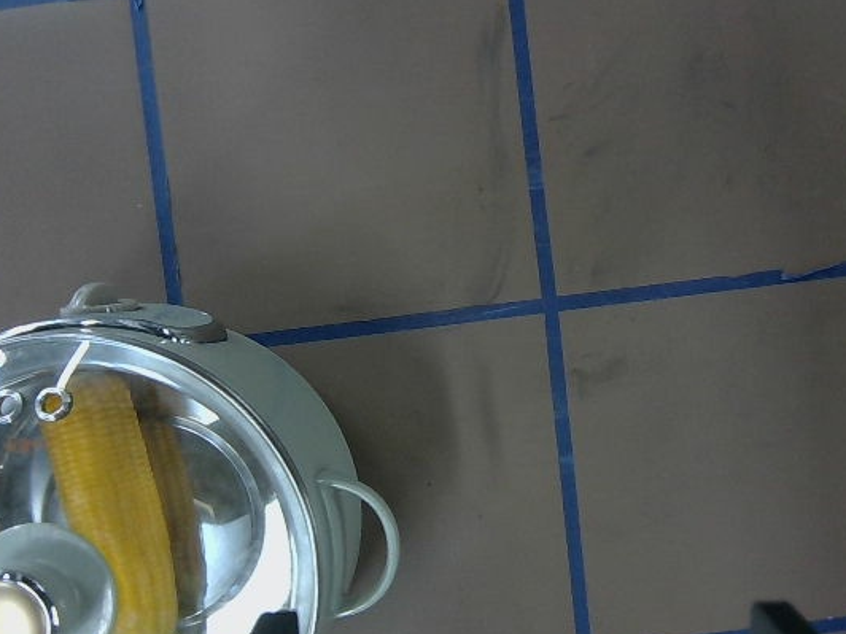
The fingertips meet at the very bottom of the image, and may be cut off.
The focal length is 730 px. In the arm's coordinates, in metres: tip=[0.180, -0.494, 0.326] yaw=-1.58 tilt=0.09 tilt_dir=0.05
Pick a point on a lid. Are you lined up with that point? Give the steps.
Lid: at (237, 494)
Spot straight below the gripper: (488, 434)
Error right in the picture ≈ -0.153 m
Error up in the picture ≈ -0.029 m
Picture right, in the arm's axes = (cos(yaw), sin(yaw)) = (cos(-1.58), sin(-1.58)) = (-0.009, -1.000)
Picture up, in the arm's axes = (-sin(yaw), cos(yaw)) = (1.000, -0.009)
Move = error right × picture right + error up × picture up = -0.153 × (-0.009, -1.000) + (-0.029) × (1.000, -0.009) = (-0.028, 0.153) m
Goal = tip + move = (0.180, -0.494) + (-0.028, 0.153) = (0.152, -0.341) m
Distance to move = √((-0.028)² + 0.153²) = 0.156 m
Lined up (within 0.02 m)? 0.156 ≥ 0.02, so no
